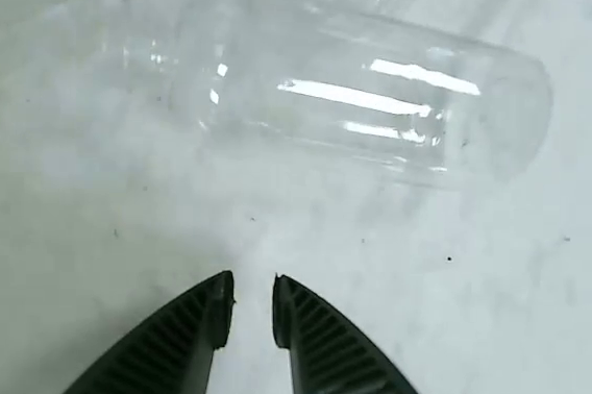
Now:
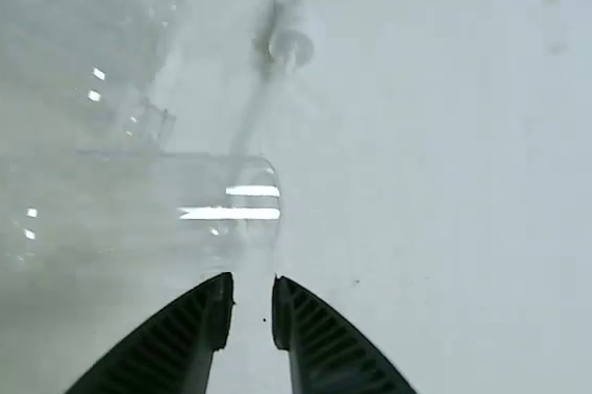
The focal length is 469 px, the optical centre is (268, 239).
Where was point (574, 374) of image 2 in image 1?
out of view
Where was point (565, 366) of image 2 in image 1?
out of view
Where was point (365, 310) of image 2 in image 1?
[578, 266]
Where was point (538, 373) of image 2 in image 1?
out of view
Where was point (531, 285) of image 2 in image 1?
out of view
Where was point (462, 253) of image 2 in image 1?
out of view
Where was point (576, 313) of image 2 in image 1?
out of view
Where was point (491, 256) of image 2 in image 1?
out of view
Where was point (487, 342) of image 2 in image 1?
out of view
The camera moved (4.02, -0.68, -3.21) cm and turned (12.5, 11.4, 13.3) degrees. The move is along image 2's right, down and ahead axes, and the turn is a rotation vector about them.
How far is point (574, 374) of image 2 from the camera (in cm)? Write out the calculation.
In image 1: out of view, so can't triangulate
Depth: about 27.4 cm
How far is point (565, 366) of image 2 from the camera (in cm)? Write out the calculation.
In image 1: out of view, so can't triangulate
Depth: about 27.3 cm
